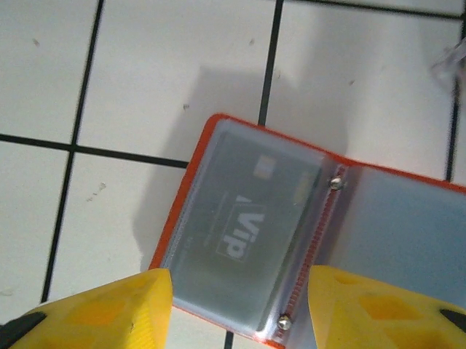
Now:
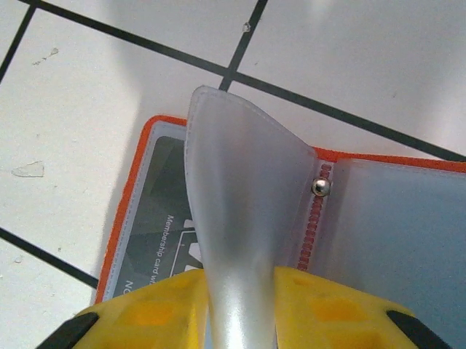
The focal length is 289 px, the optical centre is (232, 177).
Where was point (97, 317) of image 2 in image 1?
on the gripper
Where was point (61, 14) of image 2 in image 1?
[99, 153]
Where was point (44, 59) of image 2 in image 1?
[95, 194]
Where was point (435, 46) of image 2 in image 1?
[397, 124]
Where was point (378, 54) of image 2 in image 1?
[360, 137]
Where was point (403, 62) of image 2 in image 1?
[378, 139]
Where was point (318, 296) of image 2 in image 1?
on the gripper
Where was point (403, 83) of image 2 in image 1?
[382, 155]
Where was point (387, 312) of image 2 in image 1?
on the gripper
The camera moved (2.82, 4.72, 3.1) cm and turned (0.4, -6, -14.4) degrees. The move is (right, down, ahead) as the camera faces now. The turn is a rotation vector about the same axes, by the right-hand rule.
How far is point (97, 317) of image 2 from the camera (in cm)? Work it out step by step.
Match in image 1: it moves with the camera, so can't triangulate
Depth by eye ≈ 6.3 cm
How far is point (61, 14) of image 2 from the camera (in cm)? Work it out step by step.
Match in image 1: (99, 153)
Lens distortion: small
Without the rotation = (99, 153) rotated by (-0.4, 6, 14.4) degrees = (143, 129)
Shift in y = 129 − 14 = 115 px
Pixels from centre = 129 − 177 = -48 px
Depth = (focal length × move down − pixels from centre × move ahead) / shift = (289 × 4.72 − (-48) × 3.1) / 115 = (1364.08 − (-148.8)) / 115 = 1512.88 / 115 = 13.2 cm
